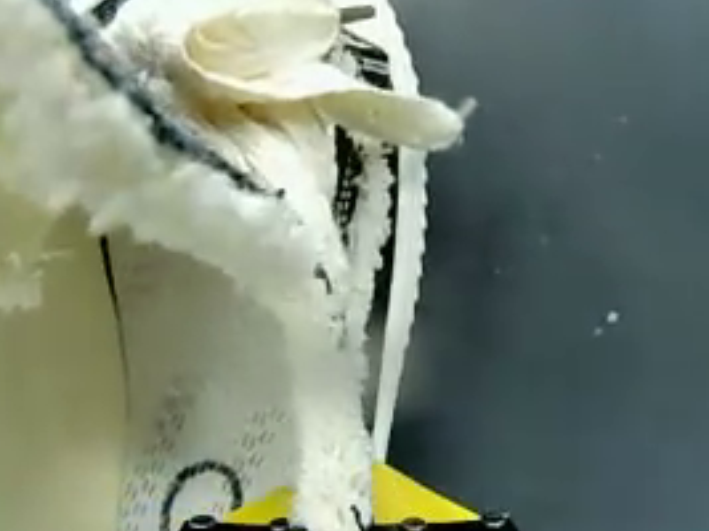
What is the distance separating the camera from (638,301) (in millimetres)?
157

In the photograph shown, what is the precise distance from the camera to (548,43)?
16.3cm

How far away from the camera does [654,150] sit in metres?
0.160

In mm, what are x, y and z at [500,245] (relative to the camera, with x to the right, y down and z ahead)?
(42, -6, 158)

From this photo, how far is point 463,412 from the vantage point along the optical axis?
15.5cm

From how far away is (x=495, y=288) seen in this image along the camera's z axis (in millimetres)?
157

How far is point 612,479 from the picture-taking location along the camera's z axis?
153mm

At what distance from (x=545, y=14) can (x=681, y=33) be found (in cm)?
5.4

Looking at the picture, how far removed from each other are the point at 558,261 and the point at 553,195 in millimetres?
20

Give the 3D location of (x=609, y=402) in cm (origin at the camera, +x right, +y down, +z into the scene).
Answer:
(7.7, 4.2, 15.5)

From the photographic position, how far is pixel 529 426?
15.5 cm

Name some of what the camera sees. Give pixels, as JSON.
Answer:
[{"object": "shoe", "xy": [35, 168]}]

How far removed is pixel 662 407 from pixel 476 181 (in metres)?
0.093

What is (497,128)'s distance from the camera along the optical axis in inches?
6.32

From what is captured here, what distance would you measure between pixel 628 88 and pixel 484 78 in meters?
0.050
